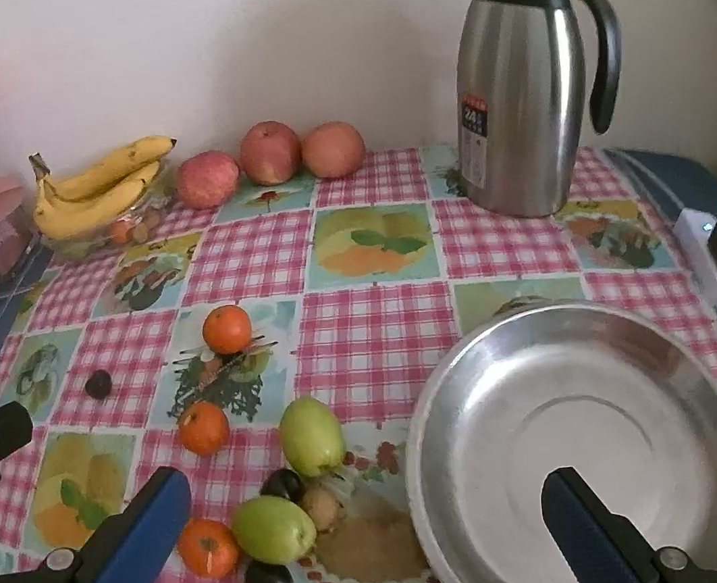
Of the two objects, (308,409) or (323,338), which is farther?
(323,338)

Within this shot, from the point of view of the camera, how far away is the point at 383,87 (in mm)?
472

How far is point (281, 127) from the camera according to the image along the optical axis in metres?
0.476

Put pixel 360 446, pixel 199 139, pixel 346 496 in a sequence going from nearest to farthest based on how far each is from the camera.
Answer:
pixel 346 496 < pixel 360 446 < pixel 199 139

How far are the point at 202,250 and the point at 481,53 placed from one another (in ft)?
1.123

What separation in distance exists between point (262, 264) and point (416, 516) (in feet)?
0.899

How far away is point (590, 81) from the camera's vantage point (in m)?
0.432

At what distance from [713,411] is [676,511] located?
7.5 centimetres

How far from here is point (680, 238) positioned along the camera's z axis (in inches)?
13.69

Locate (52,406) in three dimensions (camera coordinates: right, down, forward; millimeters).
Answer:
(-299, 99, 312)

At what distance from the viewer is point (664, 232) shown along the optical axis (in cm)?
36.0

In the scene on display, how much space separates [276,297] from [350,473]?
6.83 inches

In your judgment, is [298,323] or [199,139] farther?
[199,139]

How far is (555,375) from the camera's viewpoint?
268mm

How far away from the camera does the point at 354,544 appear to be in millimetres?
211

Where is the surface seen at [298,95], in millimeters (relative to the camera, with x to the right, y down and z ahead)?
(-75, -249, 478)

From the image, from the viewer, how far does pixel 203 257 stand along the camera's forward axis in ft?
1.362

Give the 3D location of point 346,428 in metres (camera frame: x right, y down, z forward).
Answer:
(-0.008, 0.091, 0.267)

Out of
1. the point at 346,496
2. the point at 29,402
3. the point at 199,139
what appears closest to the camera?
the point at 346,496

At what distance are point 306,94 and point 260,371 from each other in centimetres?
35.1

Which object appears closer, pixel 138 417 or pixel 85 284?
pixel 138 417

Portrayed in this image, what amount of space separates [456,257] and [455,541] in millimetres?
239

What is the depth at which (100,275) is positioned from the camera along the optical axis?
0.435 meters
